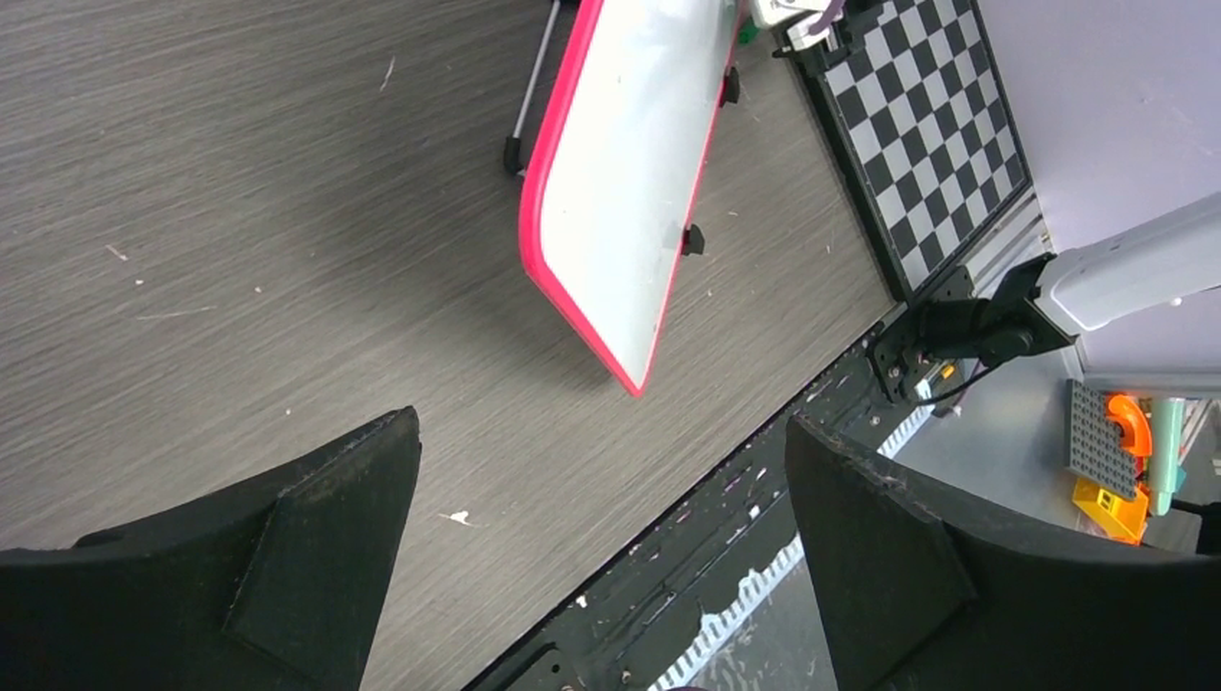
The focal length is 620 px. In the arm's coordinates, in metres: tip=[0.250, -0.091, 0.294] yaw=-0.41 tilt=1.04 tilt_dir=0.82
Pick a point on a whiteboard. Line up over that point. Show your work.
Whiteboard: at (625, 136)
Spot straight below the gripper: (383, 406)
Offset right in the image ≈ 0.059 m
Offset up in the image ≈ 0.115 m
Image right, in the arm's axes = (cos(yaw), sin(yaw)) = (cos(-0.41), sin(-0.41)) = (0.917, -0.399)
Image up, in the arm's axes = (-sin(yaw), cos(yaw)) = (0.399, 0.917)
Move = offset right × image right + offset up × image up = 0.059 × (0.917, -0.399) + 0.115 × (0.399, 0.917) = (0.100, 0.082) m
New position = tip + move = (0.250, -0.091) + (0.100, 0.082) = (0.350, -0.009) m
Distance to move = √(0.100² + 0.082²) = 0.129 m
Lined up already (within 0.02 m)? 0.129 ≥ 0.02, so no
